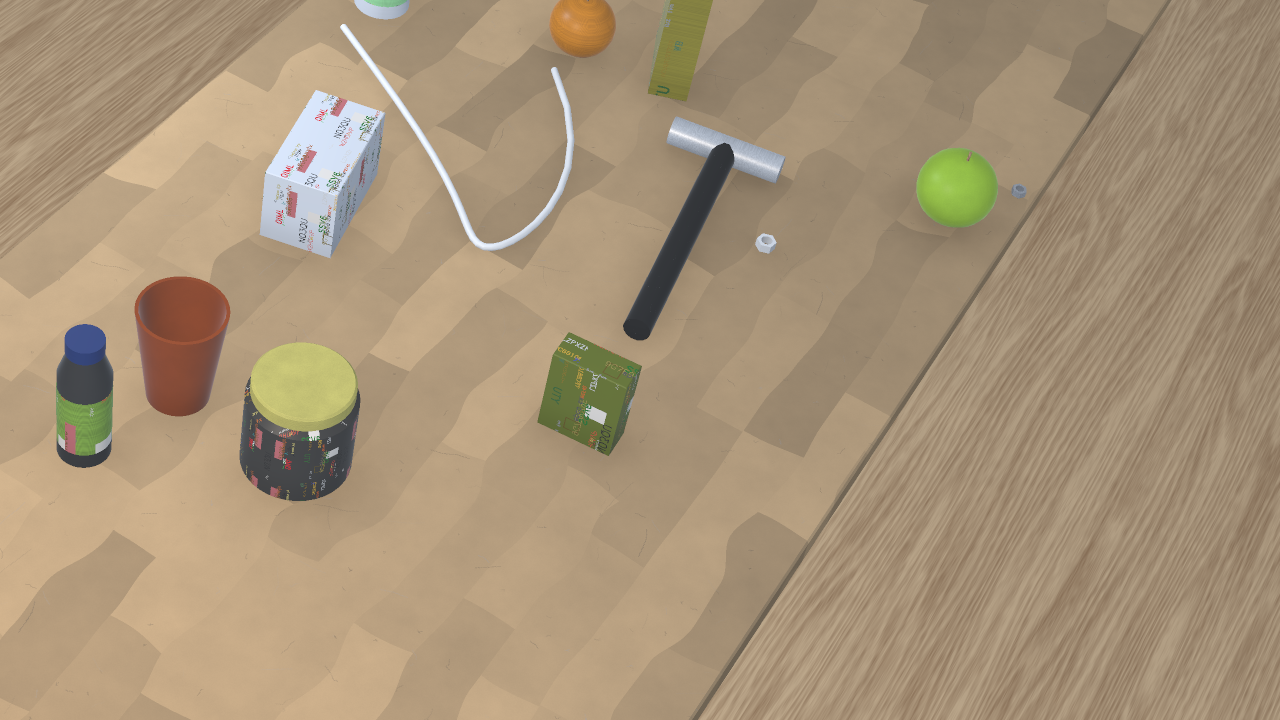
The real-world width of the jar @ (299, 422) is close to 0.3 ft.
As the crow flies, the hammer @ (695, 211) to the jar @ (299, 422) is 1.6 ft.
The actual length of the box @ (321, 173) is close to 0.5 ft.
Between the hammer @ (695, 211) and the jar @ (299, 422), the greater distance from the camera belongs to the hammer.
